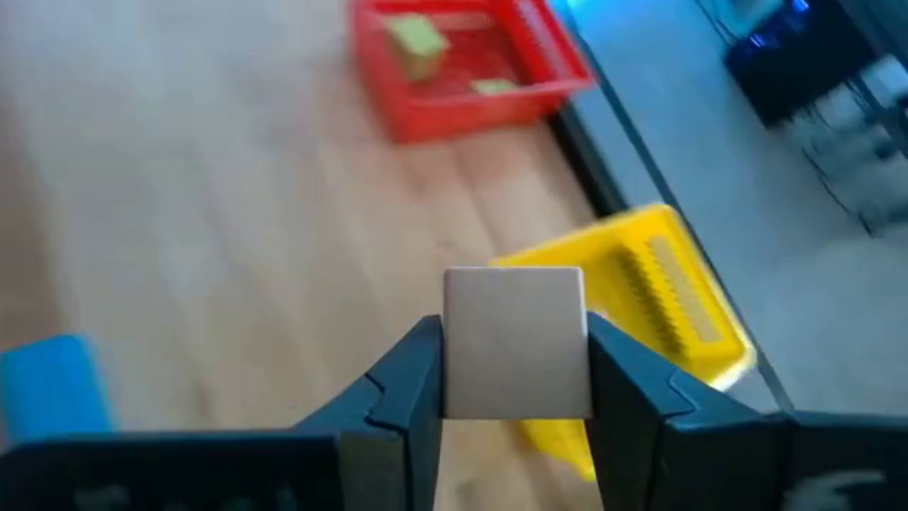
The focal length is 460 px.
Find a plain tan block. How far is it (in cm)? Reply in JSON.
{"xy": [515, 311], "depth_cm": 9.3}
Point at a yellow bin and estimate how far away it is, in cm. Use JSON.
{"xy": [654, 290], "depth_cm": 32.2}
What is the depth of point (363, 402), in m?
0.07
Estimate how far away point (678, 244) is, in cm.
30.4
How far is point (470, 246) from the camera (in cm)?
30.2
